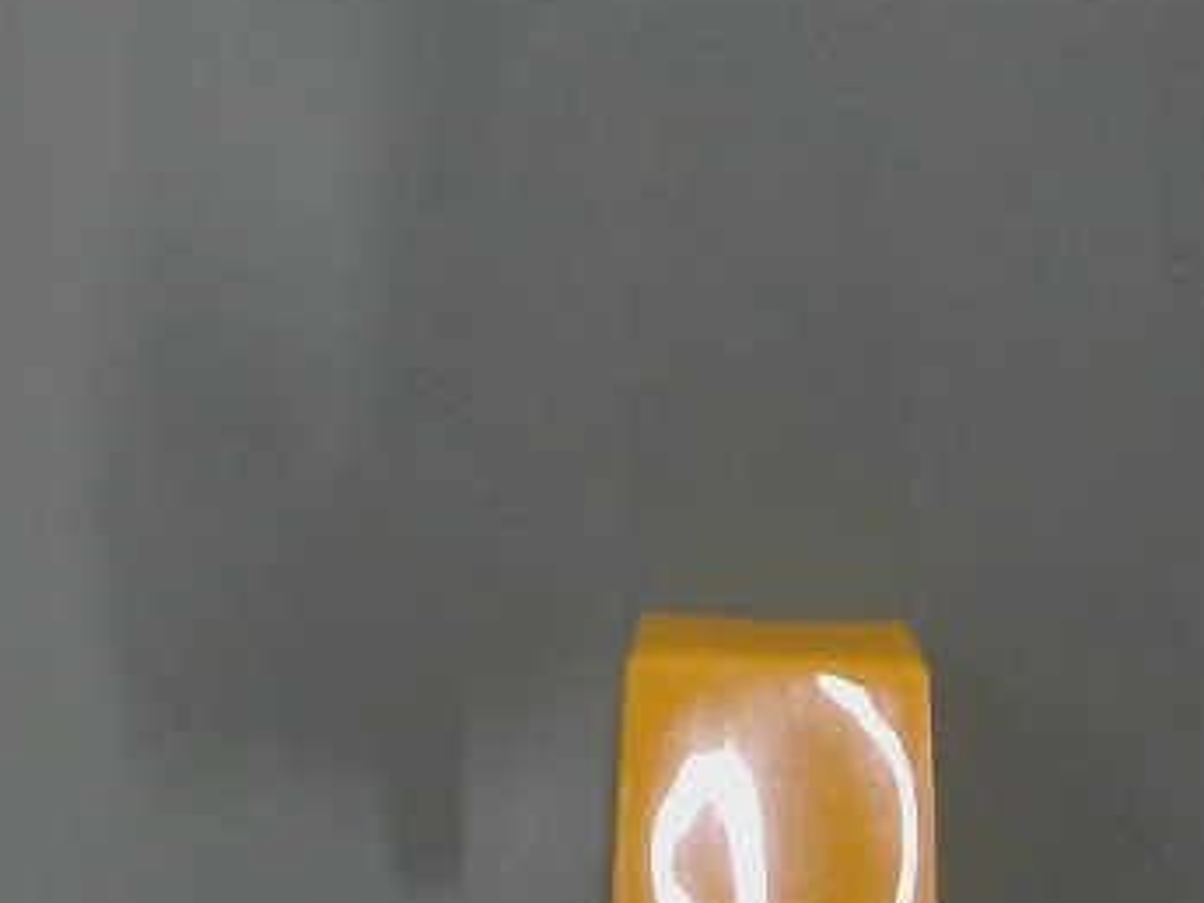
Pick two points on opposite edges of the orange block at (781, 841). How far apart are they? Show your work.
True size ~ 3.0 cm
Edges: (617, 841), (932, 841)
Size in pixels = 932 - 617 = 315 px
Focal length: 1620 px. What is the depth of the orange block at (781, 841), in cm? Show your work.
Distance from the camera = focal length * true size / size in pixels = 1620 * 3.0 / 315 = 15.4 cm
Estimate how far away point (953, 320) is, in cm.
18.5
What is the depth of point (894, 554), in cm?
18.5
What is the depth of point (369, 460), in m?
0.186
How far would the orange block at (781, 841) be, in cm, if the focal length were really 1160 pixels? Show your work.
Distance from the camera = focal length * true size / size in pixels = 1160 * 3.0 / 315 = 11.0 cm
